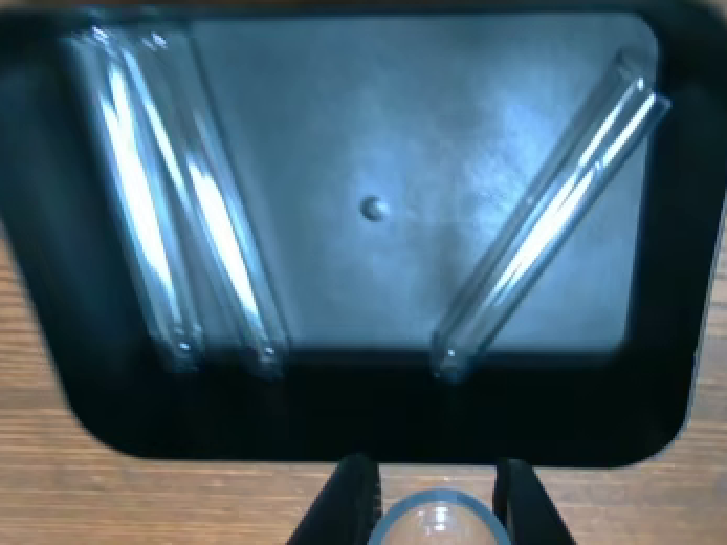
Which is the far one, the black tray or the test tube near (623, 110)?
the black tray
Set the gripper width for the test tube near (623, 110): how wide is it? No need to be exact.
2 cm
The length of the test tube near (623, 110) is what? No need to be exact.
12 cm
